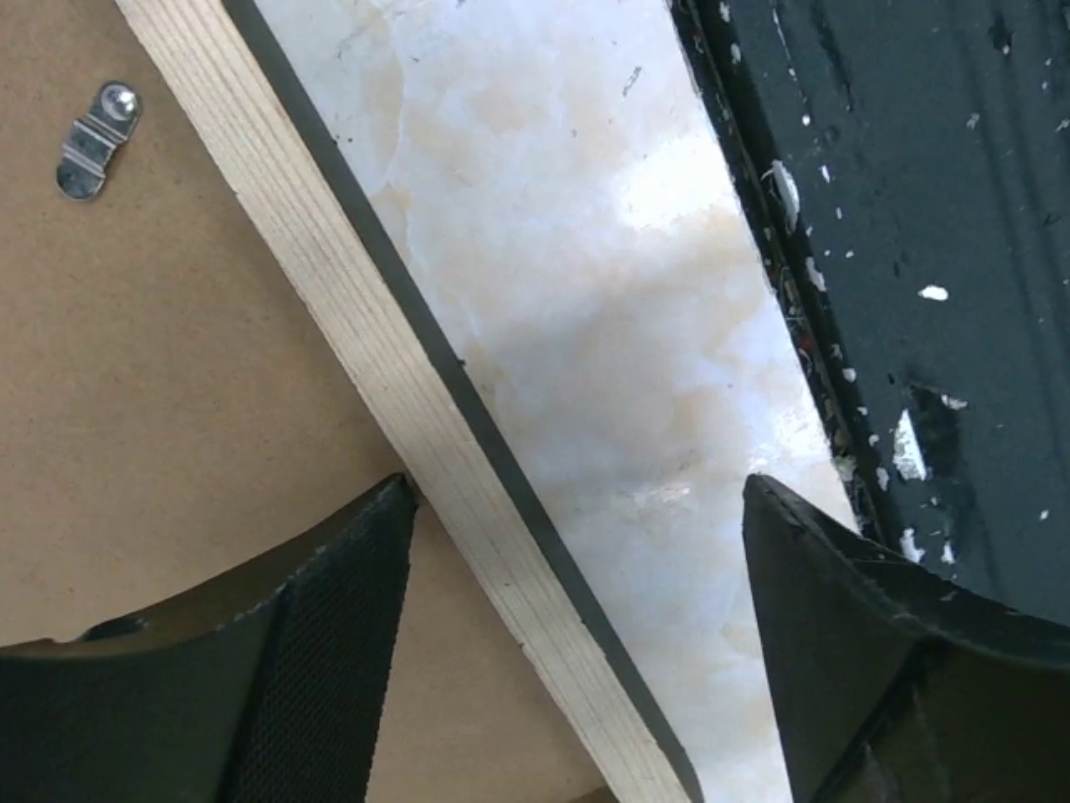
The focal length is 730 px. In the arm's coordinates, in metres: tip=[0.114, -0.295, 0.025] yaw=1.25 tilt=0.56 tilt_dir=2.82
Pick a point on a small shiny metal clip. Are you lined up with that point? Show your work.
Small shiny metal clip: pixel (101, 129)
Going straight down, the gripper lands at: (578, 465)
Error right in the picture ≈ -0.086 m
Error up in the picture ≈ 0.071 m
Picture right, in the arm's axes = (cos(yaw), sin(yaw)) = (cos(1.25), sin(1.25)) = (0.315, 0.949)
Picture up, in the arm's axes = (-sin(yaw), cos(yaw)) = (-0.949, 0.315)
Move = error right × picture right + error up × picture up = -0.086 × (0.315, 0.949) + 0.071 × (-0.949, 0.315) = (-0.094, -0.059) m
New position = tip + move = (0.114, -0.295) + (-0.094, -0.059) = (0.020, -0.354) m
Length of the move = √((-0.094)² + (-0.059)²) = 0.111 m
Lined up (within 0.02 m)? 0.111 ≥ 0.02, so no
